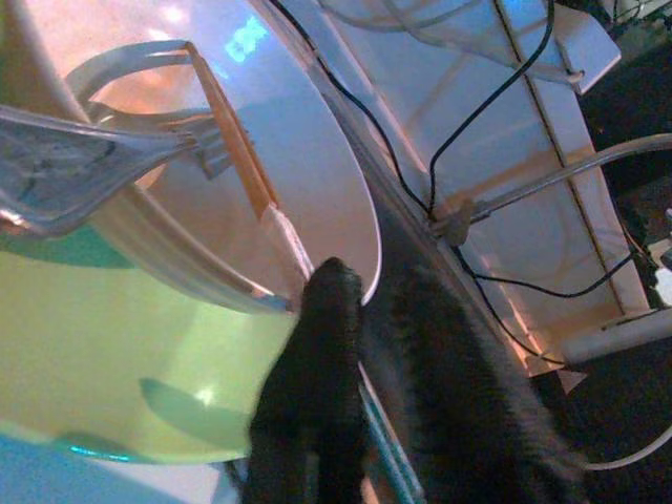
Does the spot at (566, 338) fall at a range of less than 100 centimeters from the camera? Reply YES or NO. YES.
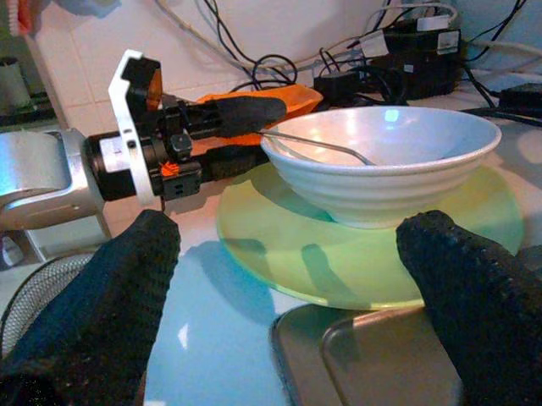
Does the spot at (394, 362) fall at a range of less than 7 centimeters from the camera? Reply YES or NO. NO.
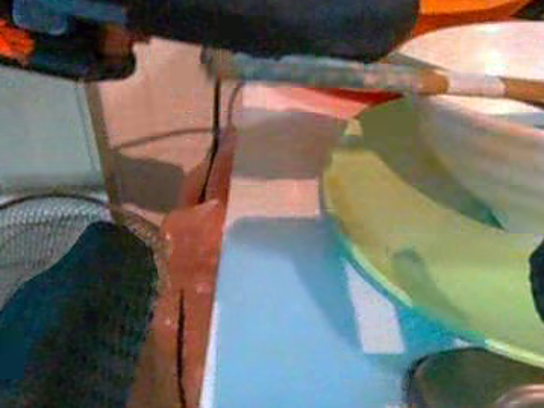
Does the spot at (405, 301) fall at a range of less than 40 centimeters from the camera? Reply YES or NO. YES.
